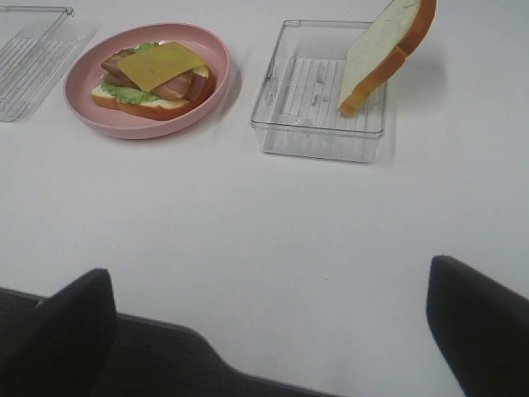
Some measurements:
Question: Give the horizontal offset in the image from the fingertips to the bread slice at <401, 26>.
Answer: It comes to 0.138 m to the right.

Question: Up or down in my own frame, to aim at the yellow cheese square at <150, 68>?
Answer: It's up.

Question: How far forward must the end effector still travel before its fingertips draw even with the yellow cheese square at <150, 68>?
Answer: Around 0.418 m to go.

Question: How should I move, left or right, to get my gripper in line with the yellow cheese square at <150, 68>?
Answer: Confirmed: left.

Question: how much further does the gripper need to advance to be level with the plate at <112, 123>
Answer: Around 0.388 m forward.

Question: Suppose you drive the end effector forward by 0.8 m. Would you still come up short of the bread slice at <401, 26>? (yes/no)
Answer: No.

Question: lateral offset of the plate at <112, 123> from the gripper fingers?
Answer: 0.172 m to the left or so.

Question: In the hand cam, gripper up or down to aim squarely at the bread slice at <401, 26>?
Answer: Shift up.

